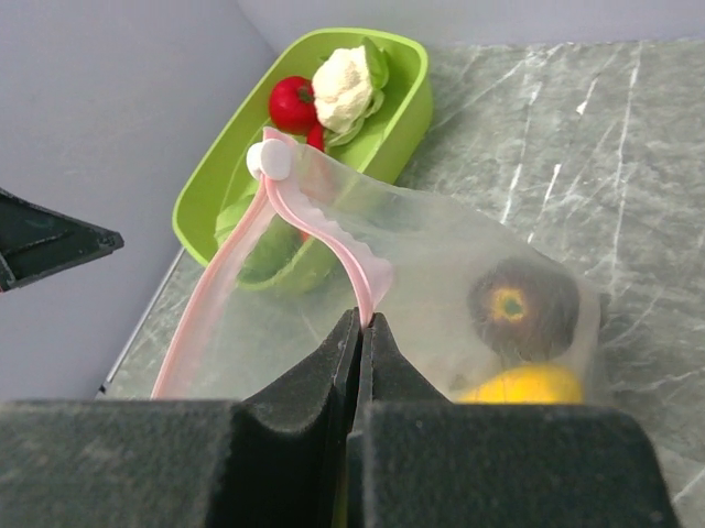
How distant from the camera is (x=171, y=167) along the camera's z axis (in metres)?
0.770

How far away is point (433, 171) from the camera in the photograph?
0.559 metres

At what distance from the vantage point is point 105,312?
2.477ft

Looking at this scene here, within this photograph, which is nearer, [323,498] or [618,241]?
[323,498]

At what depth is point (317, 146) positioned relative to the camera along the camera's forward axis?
0.633 metres

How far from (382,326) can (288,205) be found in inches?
2.73

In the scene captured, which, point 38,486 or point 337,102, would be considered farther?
point 337,102

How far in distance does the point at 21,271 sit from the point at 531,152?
0.467m

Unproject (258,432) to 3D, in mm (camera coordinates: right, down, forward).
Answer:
(-8, 14, 41)

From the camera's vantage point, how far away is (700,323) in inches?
13.92

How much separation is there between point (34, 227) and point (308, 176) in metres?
0.266

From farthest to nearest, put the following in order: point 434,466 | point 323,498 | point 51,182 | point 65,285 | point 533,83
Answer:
1. point 65,285
2. point 51,182
3. point 533,83
4. point 323,498
5. point 434,466

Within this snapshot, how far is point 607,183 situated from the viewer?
0.439 metres

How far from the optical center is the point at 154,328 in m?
0.718

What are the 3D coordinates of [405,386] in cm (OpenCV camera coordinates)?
(1.0, 2.2, 8.7)

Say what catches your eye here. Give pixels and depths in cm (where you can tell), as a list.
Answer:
- dark purple fruit [521, 309]
- tomato [293, 101]: 65.2 cm
- cauliflower [344, 83]: 58.8 cm
- zipper [342, 235]: 16.4 cm

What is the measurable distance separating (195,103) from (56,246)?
1.574 feet

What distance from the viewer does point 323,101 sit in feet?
2.009
